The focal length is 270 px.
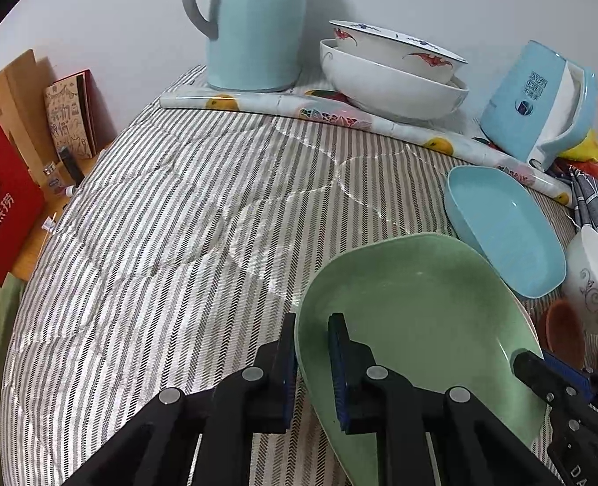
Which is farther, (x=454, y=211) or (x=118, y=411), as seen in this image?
(x=454, y=211)

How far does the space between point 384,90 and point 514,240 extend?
0.656 ft

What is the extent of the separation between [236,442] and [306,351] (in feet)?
0.211

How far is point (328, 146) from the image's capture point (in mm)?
252

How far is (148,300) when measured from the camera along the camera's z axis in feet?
0.501

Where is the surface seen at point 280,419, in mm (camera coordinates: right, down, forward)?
(-6, 49, 63)

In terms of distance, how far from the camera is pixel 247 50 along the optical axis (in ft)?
0.829

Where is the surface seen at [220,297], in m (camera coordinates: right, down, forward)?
(-0.048, 0.033, 0.159)

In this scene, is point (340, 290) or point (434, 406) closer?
point (434, 406)

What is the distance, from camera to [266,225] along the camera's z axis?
0.632ft

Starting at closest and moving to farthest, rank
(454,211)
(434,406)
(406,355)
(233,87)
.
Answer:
(434,406)
(406,355)
(454,211)
(233,87)

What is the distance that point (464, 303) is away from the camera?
0.455 feet

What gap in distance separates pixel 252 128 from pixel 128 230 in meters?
0.158

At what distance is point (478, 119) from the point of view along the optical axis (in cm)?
37.2

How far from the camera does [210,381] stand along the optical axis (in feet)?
0.430

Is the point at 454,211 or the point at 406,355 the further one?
the point at 454,211

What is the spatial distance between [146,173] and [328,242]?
0.176 m

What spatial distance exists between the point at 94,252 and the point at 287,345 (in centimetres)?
17.4

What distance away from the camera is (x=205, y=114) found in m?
0.269

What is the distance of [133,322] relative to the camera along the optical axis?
0.470 feet

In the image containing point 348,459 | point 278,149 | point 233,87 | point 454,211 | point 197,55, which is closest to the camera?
point 348,459

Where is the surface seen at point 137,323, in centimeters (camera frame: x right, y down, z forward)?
(-10.2, 4.9, 14.3)

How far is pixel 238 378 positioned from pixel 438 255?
125mm
